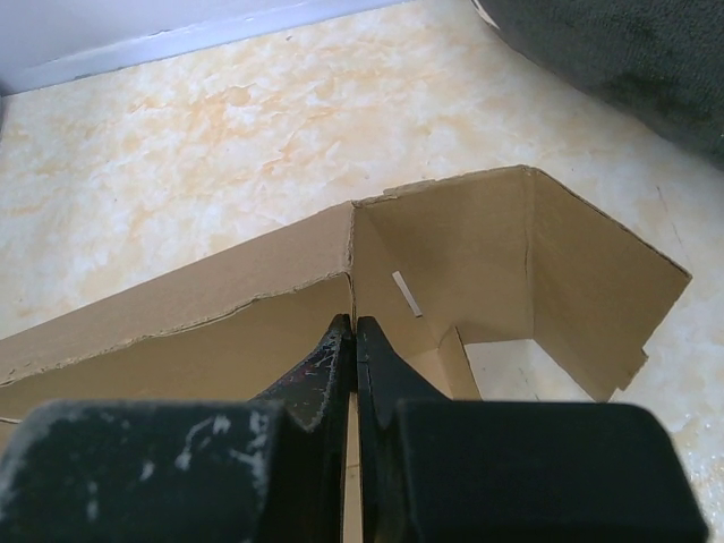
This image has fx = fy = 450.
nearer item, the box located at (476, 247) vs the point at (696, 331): The box located at (476, 247)
